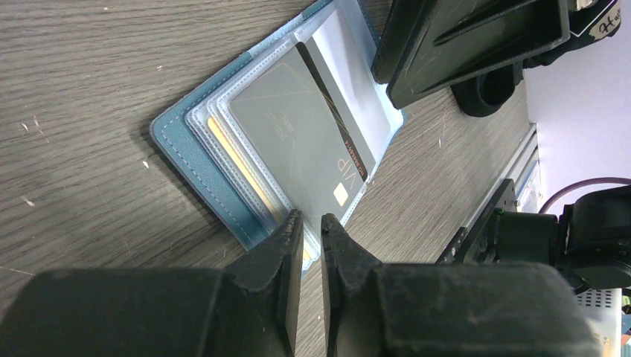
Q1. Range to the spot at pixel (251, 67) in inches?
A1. That's 5.2 inches.

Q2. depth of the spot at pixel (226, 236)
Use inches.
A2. Depth: 5.5 inches.

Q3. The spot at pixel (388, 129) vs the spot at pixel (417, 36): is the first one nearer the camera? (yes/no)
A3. no

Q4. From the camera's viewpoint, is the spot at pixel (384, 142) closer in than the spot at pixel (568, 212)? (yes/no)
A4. yes

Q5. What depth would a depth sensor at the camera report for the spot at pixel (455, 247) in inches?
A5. Maybe 12.6 inches.

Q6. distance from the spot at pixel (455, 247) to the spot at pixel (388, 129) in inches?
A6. Around 6.8 inches.

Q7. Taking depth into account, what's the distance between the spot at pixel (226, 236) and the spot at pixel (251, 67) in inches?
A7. It's about 2.9 inches.

